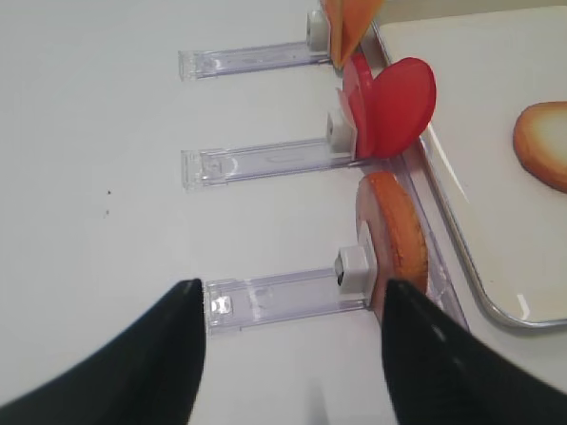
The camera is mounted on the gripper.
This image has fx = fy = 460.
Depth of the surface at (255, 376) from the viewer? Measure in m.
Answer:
0.311 m
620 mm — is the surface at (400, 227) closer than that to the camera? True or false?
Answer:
true
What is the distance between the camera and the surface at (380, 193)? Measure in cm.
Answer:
26.9 cm
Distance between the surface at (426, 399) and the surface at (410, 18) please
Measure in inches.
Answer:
19.7 in
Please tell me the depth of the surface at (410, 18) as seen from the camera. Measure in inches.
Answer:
19.9 in
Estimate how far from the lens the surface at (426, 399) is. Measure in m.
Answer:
0.088 m
